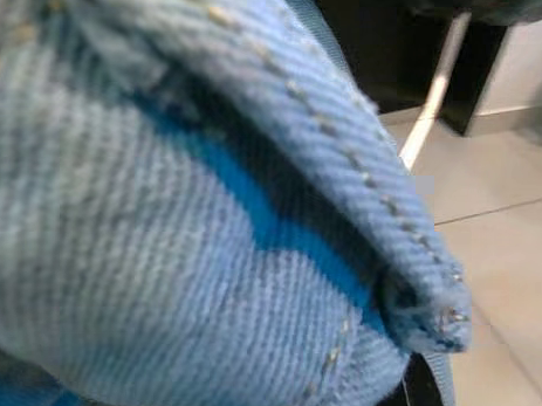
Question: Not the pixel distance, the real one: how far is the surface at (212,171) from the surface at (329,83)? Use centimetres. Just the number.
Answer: 1.6

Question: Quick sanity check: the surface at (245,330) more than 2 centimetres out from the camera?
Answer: Yes

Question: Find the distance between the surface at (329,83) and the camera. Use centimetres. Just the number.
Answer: 5.1

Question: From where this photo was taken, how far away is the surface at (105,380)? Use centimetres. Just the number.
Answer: 5.4

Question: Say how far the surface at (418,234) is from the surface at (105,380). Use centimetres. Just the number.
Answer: 4.0

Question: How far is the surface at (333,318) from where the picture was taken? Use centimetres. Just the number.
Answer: 5.5

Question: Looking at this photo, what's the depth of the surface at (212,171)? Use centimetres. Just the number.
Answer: 5.1

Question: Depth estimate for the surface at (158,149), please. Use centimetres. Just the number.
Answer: 4.9

